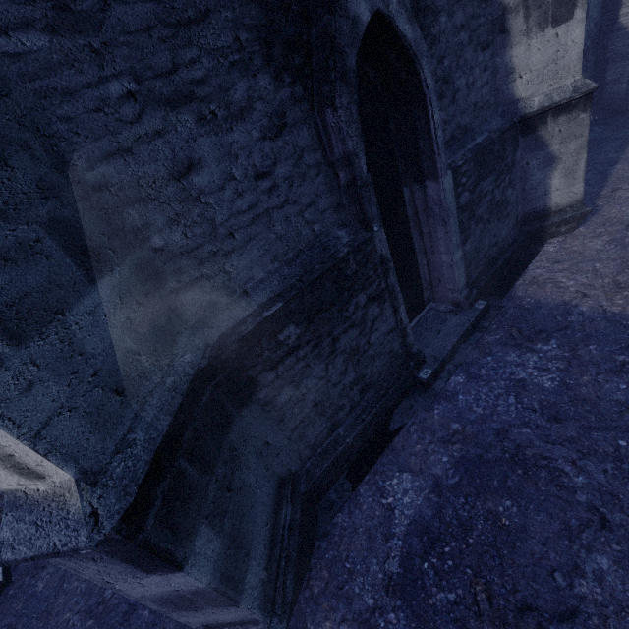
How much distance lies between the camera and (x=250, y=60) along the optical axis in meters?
2.54

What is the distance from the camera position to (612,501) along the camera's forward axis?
2824 millimetres

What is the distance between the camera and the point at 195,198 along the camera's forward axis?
250 centimetres

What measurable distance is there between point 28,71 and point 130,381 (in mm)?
1888

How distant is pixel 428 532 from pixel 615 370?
2934mm

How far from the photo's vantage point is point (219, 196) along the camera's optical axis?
8.58ft

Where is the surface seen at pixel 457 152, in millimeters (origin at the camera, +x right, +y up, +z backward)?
(2041, 2307, -4488)

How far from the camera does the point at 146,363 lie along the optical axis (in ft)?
7.21

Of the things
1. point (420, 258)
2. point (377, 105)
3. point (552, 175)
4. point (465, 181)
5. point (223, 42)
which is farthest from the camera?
point (552, 175)

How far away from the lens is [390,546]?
3.16 meters

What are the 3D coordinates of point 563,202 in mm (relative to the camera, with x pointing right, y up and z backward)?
(4710, 2109, -5945)

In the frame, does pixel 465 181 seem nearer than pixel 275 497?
No

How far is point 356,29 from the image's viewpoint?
9.32 ft

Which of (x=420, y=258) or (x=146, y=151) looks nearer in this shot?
(x=146, y=151)

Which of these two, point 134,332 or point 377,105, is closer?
point 134,332

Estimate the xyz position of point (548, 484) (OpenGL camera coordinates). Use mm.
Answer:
(2309, -1670, -3098)

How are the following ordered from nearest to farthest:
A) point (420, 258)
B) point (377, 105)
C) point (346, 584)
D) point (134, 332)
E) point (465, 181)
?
point (134, 332) < point (346, 584) < point (377, 105) < point (465, 181) < point (420, 258)

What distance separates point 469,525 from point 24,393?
3.69 meters

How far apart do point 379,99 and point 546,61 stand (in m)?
3.20

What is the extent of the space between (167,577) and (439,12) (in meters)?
6.18

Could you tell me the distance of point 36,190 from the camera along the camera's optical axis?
1.77m

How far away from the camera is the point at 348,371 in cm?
375

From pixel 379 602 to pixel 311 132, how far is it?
4432mm
